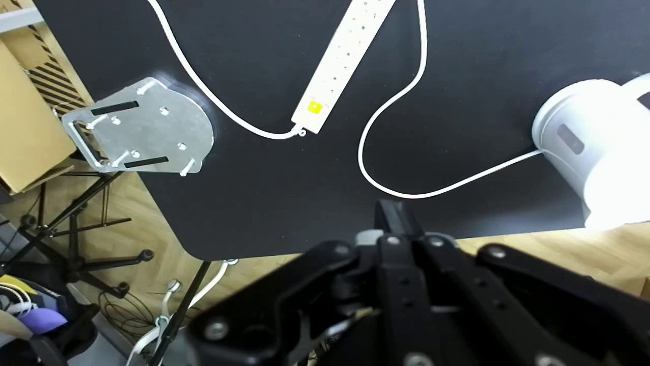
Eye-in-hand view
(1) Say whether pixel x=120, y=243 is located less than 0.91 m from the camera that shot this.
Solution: No.
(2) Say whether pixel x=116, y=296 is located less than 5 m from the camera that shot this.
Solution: Yes.
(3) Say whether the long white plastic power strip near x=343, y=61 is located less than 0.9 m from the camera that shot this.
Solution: Yes.
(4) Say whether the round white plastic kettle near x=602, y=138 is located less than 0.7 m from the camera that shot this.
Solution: Yes.
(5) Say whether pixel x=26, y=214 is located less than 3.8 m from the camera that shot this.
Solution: Yes.
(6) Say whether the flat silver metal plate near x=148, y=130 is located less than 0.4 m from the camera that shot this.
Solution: No.
